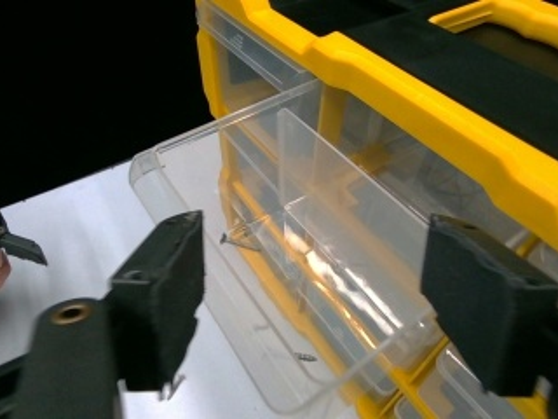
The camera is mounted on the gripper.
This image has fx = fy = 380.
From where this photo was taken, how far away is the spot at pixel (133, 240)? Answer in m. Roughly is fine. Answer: 0.49 m
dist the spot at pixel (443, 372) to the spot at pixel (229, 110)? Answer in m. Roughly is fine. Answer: 0.24 m
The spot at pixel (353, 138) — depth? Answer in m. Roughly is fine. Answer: 0.24 m
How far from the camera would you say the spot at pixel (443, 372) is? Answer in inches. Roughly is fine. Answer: 8 in
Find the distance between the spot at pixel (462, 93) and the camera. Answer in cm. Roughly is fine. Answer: 15 cm
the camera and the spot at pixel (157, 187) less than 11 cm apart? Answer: no
